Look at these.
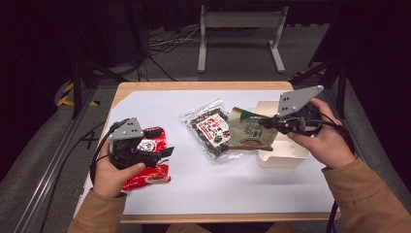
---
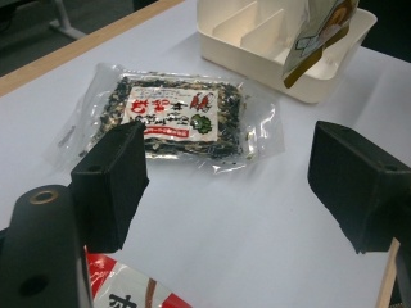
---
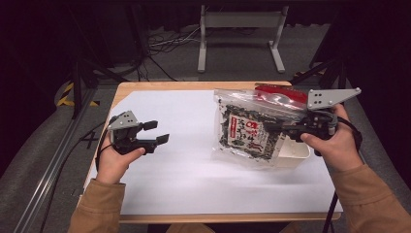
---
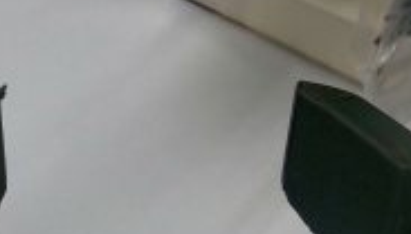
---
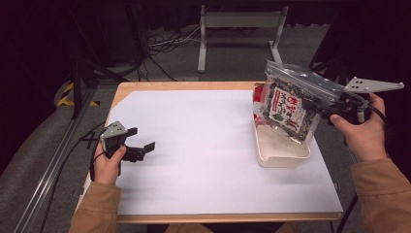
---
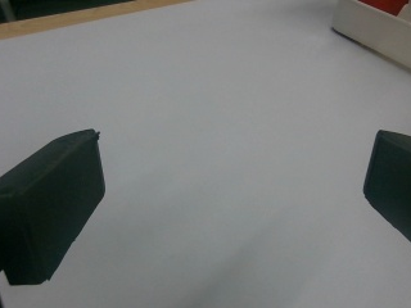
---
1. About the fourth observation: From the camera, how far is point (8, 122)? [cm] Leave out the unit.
30.2
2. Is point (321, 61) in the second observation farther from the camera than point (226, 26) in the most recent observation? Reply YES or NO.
YES
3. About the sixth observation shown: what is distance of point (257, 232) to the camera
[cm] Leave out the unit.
18.1
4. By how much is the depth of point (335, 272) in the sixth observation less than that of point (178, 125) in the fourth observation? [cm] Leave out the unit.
16.8
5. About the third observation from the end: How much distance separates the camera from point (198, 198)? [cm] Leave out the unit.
29.5
